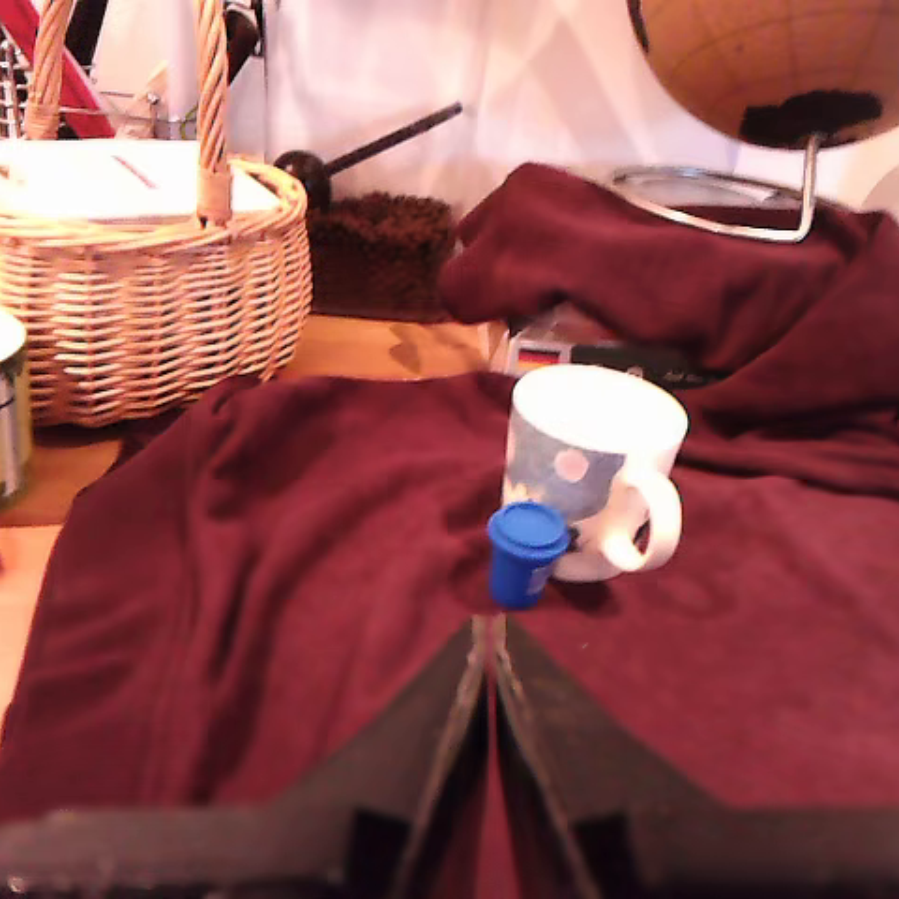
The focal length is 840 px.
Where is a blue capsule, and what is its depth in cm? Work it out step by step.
Pixel: (523, 553)
Opposite edges: (529, 502), (529, 607)
Size in the image = 607 - 502 = 105 px
Real size: about 4.8 cm
Distance from the camera = focal length * real size / size in the image = 840 * 4.8 / 105 = 38.4 cm
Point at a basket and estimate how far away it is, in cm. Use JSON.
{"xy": [111, 281], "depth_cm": 41.1}
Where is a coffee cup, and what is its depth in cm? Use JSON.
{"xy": [592, 469], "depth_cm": 37.5}
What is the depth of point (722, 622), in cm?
40.1
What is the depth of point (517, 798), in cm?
10.0
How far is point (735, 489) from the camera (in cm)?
49.2
